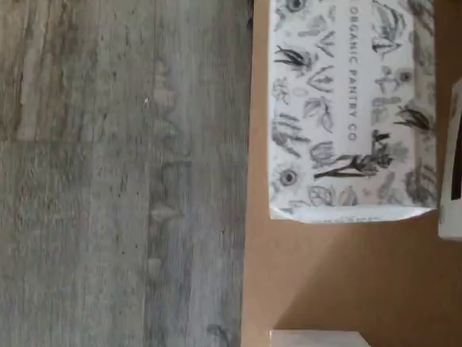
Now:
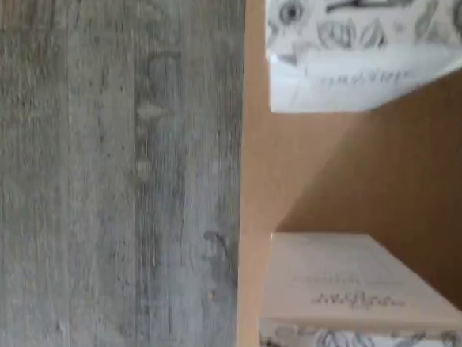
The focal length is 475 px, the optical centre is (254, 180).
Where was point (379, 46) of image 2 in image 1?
[352, 204]
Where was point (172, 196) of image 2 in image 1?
[179, 291]
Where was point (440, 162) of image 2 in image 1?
[420, 265]
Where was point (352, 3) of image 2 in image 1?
[333, 173]
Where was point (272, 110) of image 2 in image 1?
[271, 217]
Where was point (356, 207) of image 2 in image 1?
[347, 306]
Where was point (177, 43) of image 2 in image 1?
[188, 154]
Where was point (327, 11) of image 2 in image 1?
[315, 178]
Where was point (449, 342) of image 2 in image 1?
out of view
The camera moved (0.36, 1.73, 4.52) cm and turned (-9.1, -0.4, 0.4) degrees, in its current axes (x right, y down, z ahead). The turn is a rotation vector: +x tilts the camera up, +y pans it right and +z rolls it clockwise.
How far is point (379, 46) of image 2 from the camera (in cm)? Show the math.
Same point in image 1: (352, 204)
Lens distortion: small
Corrected for the turn = (352, 204) rotated by (9.1, 0.4, -0.4) degrees = (356, 128)
Disparity in y = 128 − 46 = 82 px
Pixels from centre = 128 − 180 = -52 px
Depth = (focal length × move down − pixels from centre × move ahead) / disparity = (475 × 1.73 − (-52) × 4.52) / 82 = (821.75 − (-235.04)) / 82 = 1056.79 / 82 = 12.9 cm
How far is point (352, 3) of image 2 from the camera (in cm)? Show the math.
Same point in image 1: (333, 173)
Lens distortion: small
Corrected for the turn = (333, 173) rotated by (9.1, 0.4, -0.4) degrees = (337, 96)
Disparity in y = 96 − 3 = 93 px
Pixels from centre = 96 − 180 = -84 px
Depth = (focal length × move down − pixels from centre × move ahead) / disparity = (475 × 1.73 − (-84) × 4.52) / 93 = (821.75 − (-379.68)) / 93 = 1201.43 / 93 = 12.9 cm
